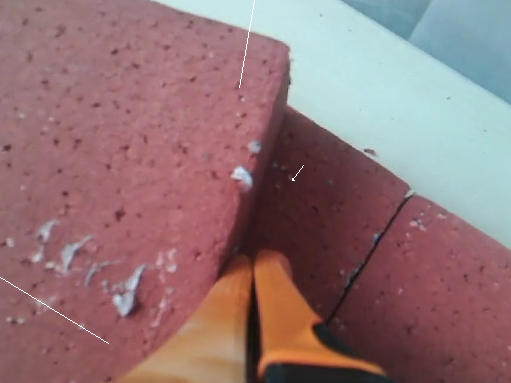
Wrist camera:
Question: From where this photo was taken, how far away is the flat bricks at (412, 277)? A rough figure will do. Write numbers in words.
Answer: fifteen centimetres

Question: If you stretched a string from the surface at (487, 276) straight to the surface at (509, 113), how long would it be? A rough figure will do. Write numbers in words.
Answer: ten centimetres

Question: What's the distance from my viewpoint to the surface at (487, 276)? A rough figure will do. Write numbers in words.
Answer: fifteen centimetres

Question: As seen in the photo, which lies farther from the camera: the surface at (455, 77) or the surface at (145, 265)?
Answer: the surface at (455, 77)

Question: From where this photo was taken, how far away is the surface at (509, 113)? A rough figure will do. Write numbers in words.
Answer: twenty-one centimetres

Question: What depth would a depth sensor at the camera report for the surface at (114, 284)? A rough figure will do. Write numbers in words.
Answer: ten centimetres

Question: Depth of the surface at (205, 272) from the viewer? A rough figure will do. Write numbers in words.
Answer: ten centimetres

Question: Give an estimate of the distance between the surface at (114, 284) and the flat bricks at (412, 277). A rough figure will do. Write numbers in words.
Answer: ten centimetres

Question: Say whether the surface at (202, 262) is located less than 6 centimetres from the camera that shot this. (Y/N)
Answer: N

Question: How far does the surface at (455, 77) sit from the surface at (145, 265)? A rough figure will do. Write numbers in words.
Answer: eighteen centimetres

